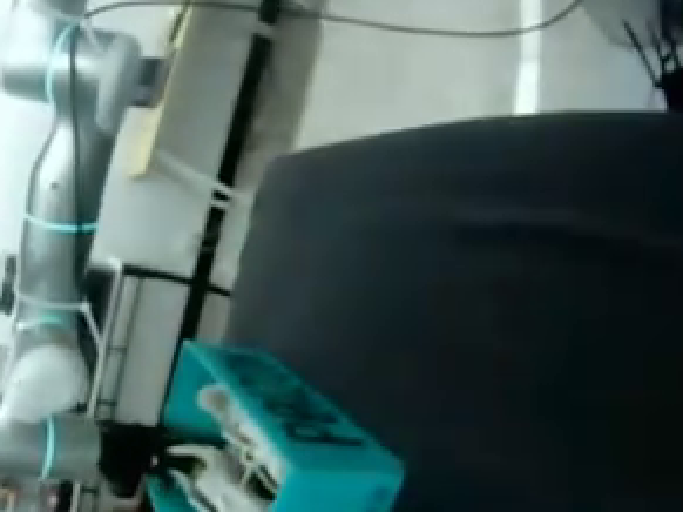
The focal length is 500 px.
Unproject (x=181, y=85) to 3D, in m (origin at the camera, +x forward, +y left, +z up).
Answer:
(3.184, 1.012, 1.217)

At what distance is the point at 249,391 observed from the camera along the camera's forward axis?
59.9 centimetres

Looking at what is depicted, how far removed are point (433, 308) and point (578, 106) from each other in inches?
43.20

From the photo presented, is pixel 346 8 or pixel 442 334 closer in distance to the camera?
pixel 442 334

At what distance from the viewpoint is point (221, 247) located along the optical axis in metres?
3.311

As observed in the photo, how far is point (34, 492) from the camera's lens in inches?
101.21

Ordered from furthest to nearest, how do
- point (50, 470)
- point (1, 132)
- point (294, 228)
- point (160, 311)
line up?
1. point (160, 311)
2. point (1, 132)
3. point (294, 228)
4. point (50, 470)

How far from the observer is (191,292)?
10.642ft

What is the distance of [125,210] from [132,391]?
1253 mm

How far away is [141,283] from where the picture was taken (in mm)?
3057

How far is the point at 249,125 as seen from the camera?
3414 millimetres

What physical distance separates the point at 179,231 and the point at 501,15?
2.416 metres

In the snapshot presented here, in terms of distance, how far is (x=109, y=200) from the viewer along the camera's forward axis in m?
2.909

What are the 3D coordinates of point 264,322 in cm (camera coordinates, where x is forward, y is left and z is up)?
(88.8, 14.1, -12.2)

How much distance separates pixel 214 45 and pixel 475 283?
332.1cm

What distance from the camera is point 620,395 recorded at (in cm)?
35.1

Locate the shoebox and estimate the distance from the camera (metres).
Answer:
(282,501), 0.424 metres

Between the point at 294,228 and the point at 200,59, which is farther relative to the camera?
the point at 200,59
